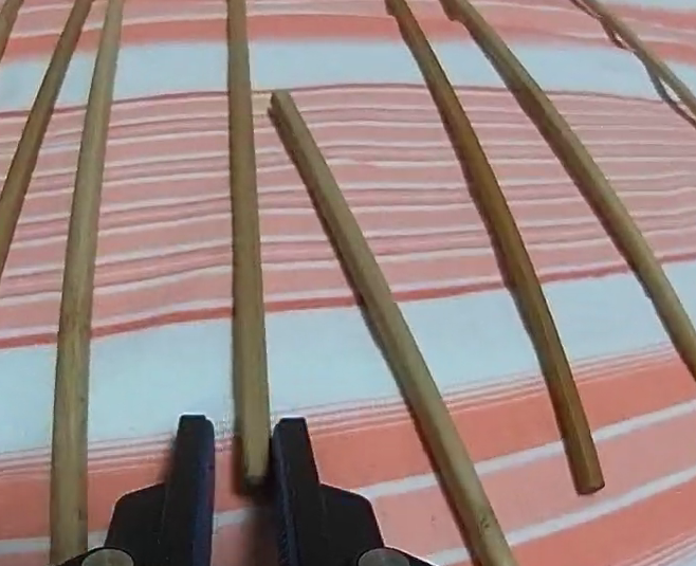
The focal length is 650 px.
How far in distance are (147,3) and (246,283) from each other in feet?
0.431

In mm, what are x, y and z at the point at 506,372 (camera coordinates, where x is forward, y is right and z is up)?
(148, 37, -21)

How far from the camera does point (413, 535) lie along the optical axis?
0.119 metres

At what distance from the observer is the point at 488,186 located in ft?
0.602

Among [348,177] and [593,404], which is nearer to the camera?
[593,404]

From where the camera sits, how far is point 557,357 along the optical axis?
0.498 ft

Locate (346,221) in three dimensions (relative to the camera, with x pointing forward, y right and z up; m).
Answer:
(0.163, 0.000, 0.015)

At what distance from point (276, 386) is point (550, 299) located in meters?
0.077

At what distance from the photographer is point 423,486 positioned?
127 millimetres

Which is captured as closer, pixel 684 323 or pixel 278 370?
pixel 278 370

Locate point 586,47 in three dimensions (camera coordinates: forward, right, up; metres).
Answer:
(0.260, 0.107, 0.100)

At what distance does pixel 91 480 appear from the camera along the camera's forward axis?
112mm

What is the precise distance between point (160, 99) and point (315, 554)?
0.470 feet

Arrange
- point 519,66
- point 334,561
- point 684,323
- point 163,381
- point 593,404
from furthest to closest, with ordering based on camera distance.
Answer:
point 519,66, point 684,323, point 593,404, point 163,381, point 334,561

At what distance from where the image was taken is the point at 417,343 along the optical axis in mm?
148

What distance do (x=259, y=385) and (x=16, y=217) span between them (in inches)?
2.94

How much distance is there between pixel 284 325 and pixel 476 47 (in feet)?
0.499

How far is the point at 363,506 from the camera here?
0.097 metres

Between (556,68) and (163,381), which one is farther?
(556,68)

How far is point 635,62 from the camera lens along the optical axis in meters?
0.263

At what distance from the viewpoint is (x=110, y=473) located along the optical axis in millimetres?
114

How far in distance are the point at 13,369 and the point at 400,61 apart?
0.530 ft

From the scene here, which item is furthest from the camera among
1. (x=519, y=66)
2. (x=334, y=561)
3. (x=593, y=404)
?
(x=519, y=66)
